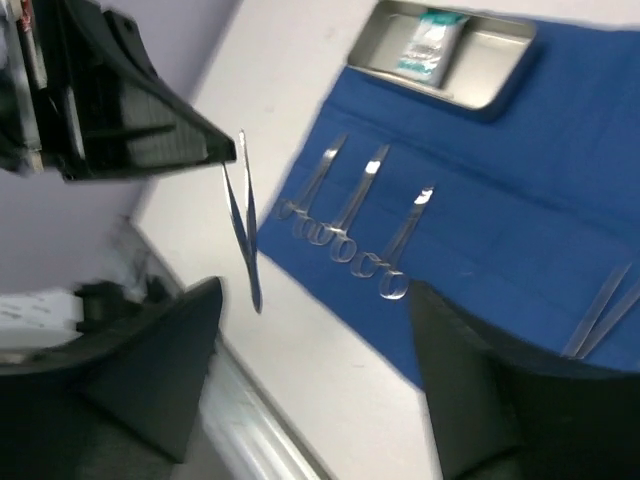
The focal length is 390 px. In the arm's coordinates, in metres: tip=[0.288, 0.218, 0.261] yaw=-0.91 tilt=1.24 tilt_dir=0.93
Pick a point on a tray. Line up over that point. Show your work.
Tray: pixel (494, 52)
Where the gripper would land: (497, 322)
Error right in the picture ≈ 0.027 m
Error up in the picture ≈ 0.264 m
Picture right, in the arm's axes = (cos(yaw), sin(yaw)) = (cos(-0.91), sin(-0.91)) = (0.614, -0.790)
Picture up, in the arm's axes = (-sin(yaw), cos(yaw)) = (0.790, 0.614)
Move = error right × picture right + error up × picture up = 0.027 × (0.614, -0.790) + 0.264 × (0.790, 0.614) = (0.225, 0.141) m
New position = tip + move = (0.288, 0.218) + (0.225, 0.141) = (0.513, 0.359) m
Distance to move = √(0.225² + 0.141²) = 0.266 m
Already lined up (within 0.02 m)? 0.266 ≥ 0.02, so no
